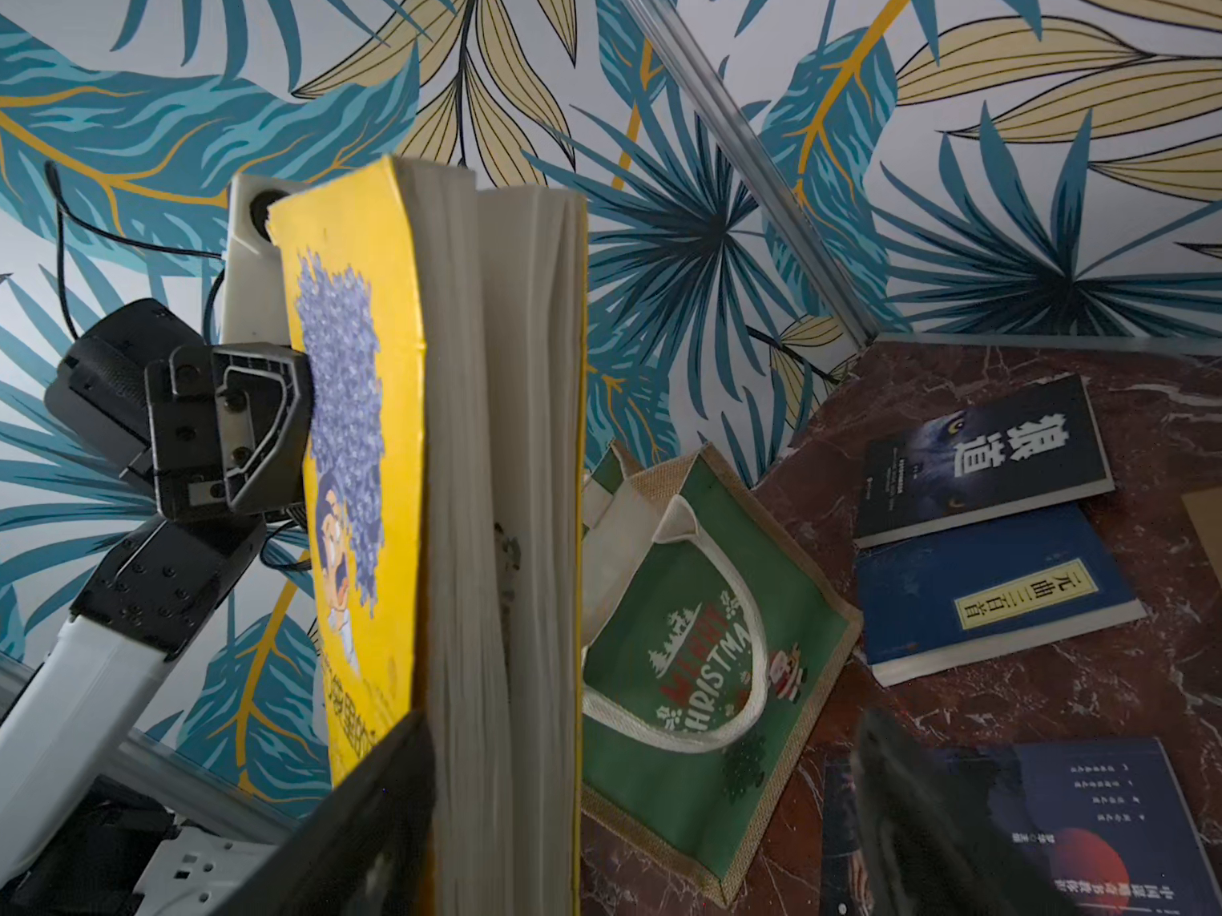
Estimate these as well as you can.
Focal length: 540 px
To make space for a caption beside the white handle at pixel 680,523, away from the navy book at pixel 985,590, should the image be padded on the right or left edge?
left

If this photo were flipped top-to-bottom, would the navy book at pixel 985,590 be to the left or right of the white handle?
right

If you set aside whichever of the yellow book at pixel 435,276 and the white handle is farther from the camera, is the yellow book at pixel 435,276 what remains?
yes

If they were matching objects, which would take up fewer pixels in this wrist-camera shot, the yellow book at pixel 435,276 or the white handle?
the white handle

